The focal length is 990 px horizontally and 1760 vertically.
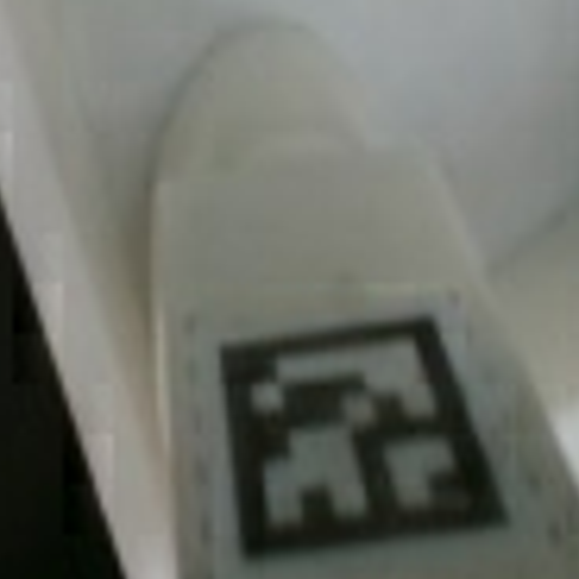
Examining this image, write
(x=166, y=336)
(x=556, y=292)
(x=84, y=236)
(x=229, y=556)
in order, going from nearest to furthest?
(x=229, y=556)
(x=166, y=336)
(x=84, y=236)
(x=556, y=292)

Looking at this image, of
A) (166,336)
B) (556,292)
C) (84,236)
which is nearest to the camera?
(166,336)

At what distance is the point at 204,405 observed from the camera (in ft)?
0.294

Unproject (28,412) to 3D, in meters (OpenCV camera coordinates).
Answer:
(-0.039, 0.011, 0.147)

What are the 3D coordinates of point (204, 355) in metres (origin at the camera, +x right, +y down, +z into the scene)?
(-0.008, 0.004, 0.095)

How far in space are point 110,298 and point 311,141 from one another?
1.08 inches

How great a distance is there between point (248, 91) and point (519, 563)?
0.063m

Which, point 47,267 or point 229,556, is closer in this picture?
point 229,556

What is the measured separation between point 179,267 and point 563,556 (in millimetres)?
45

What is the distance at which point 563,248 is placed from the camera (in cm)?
15.0

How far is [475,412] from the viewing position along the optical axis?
0.287 ft

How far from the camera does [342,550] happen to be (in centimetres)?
7.7

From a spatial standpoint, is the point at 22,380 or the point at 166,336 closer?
the point at 166,336

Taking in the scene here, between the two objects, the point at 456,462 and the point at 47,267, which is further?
the point at 47,267

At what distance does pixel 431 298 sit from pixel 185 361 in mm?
24

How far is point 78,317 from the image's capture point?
0.115 m

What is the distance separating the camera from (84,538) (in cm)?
15.4

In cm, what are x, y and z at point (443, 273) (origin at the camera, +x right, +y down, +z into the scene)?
(1.5, -0.1, 10.1)

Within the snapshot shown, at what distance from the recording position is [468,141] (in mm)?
149

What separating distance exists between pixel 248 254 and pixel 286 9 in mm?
40

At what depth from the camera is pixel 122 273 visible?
13.6 cm

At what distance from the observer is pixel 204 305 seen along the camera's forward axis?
10.0 centimetres
